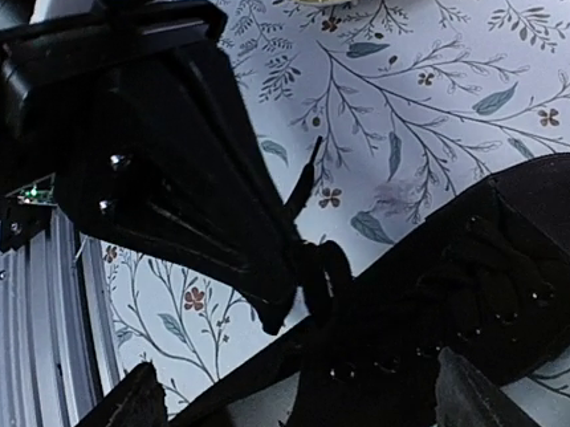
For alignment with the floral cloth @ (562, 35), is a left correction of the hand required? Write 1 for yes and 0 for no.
0

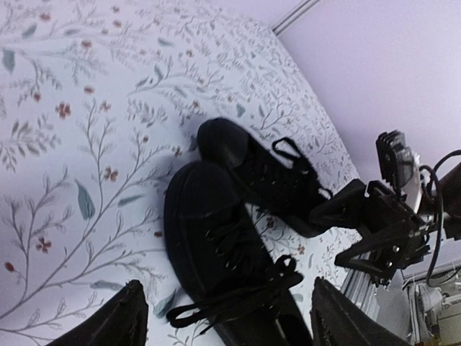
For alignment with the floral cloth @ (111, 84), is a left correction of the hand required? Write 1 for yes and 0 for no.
1

